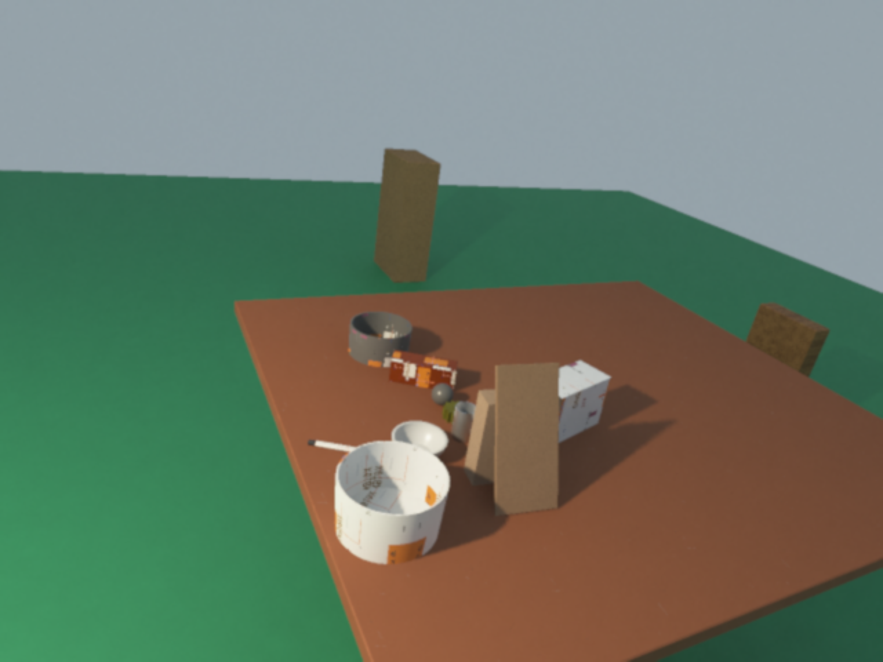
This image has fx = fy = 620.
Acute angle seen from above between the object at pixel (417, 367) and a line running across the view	6 degrees
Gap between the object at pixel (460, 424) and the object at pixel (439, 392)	6.7 cm
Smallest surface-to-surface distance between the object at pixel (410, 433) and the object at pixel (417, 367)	17.2 cm
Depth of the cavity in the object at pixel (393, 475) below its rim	8.4 cm
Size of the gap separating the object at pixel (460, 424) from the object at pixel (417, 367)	12.9 cm
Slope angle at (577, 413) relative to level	90 degrees
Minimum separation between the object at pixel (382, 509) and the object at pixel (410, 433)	5.1 cm
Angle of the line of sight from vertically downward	65 degrees
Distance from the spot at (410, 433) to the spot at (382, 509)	18.3 cm
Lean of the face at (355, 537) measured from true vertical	3 degrees
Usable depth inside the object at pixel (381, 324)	6.3 cm
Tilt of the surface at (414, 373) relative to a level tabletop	90 degrees
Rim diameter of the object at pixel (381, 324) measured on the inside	12.5 cm
